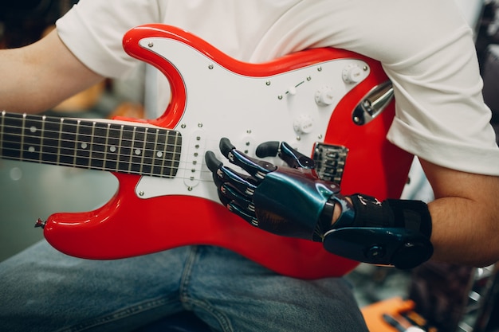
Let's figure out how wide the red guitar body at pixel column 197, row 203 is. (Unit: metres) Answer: 0.329
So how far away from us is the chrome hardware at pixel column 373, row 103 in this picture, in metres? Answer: 0.550
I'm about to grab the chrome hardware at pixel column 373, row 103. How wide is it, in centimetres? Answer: 2.9
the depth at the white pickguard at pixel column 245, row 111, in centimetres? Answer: 51.6
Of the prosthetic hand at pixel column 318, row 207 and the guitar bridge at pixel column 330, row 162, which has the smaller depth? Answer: prosthetic hand
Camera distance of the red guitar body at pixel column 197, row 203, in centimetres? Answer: 53.2
